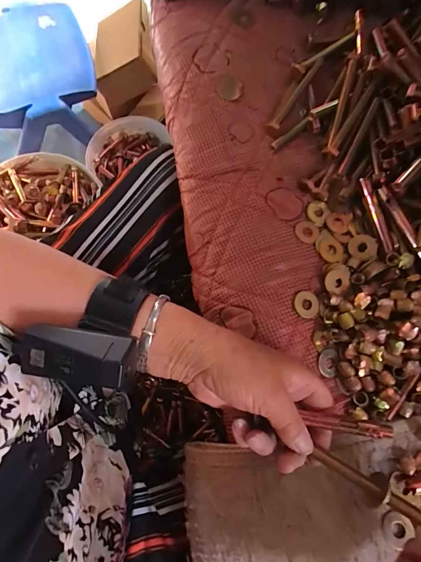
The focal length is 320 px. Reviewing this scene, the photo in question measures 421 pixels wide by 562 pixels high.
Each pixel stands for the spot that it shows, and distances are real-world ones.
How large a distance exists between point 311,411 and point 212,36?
1.347 ft

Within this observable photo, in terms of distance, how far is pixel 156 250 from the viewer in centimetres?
39.0

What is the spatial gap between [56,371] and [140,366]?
60mm

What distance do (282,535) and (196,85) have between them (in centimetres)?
43.1

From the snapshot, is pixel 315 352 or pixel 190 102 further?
pixel 190 102

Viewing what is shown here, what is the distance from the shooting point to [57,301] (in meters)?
0.224

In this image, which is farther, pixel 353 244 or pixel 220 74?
pixel 220 74

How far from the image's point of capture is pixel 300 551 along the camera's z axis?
241 mm

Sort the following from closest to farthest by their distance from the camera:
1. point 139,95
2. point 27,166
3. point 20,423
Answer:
point 20,423 < point 27,166 < point 139,95

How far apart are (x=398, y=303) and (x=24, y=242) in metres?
0.312

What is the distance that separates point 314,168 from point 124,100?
0.587 metres

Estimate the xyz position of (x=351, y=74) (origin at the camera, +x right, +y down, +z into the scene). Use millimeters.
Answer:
(148, -216, 330)

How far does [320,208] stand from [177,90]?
21.0 centimetres

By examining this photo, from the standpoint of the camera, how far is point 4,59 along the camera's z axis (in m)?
0.654

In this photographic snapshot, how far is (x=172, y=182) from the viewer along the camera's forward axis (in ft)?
1.222

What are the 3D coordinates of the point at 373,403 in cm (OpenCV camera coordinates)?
(14.0, 10.5, 27.3)

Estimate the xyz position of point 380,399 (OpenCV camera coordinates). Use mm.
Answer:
(147, 102, 273)

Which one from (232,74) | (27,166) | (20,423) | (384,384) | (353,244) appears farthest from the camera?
(27,166)

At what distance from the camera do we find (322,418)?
23.9 centimetres

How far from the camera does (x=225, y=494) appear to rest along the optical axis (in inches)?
10.43

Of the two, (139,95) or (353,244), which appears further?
(139,95)

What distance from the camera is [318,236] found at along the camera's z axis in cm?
31.4

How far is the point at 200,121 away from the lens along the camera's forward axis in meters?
0.345
